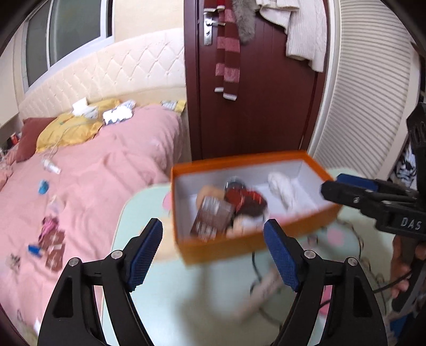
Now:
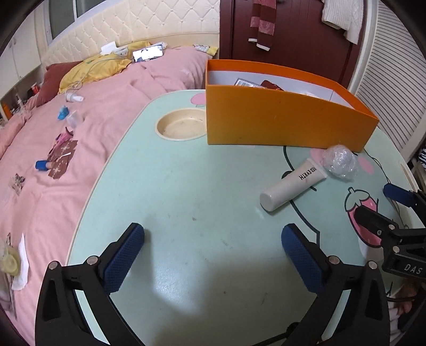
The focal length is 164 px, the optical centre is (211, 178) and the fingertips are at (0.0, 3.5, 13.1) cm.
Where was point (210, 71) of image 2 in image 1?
[176, 177]
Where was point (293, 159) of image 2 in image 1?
[261, 265]
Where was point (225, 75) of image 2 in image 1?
[191, 182]
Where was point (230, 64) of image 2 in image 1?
[195, 166]
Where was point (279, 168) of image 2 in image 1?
[248, 282]
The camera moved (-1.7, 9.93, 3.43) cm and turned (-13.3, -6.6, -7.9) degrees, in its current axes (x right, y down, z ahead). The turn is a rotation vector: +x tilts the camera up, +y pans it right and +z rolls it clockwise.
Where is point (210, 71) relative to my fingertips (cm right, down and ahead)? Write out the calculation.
Same point in image 1: (176, 177)
Lens distortion: too large to triangulate
Depth by eye ≈ 20.7 cm
Right of the camera ≈ -0.1 cm
Down from the camera ≈ -16.0 cm
From the fingertips = (right, down, depth) - fingertips = (-0.1, -16.0, 20.7) - (0.0, 3.5, 13.1) = (-0.1, -19.5, 7.6) cm
Is that point where the fingertips would close? no
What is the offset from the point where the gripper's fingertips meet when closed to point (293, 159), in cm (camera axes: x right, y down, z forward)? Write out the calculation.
Same point in image 1: (261, 265)
Lens distortion: too large to triangulate
Depth by eye ≈ 16.2 cm
Right of the camera ≈ 8.9 cm
Down from the camera ≈ -2.1 cm
From the fingertips = (right, down, depth) - fingertips = (8.9, -2.1, 16.2) - (0.0, 3.5, 13.1) = (8.9, -5.6, 3.1) cm
Is that point where the fingertips would close? no
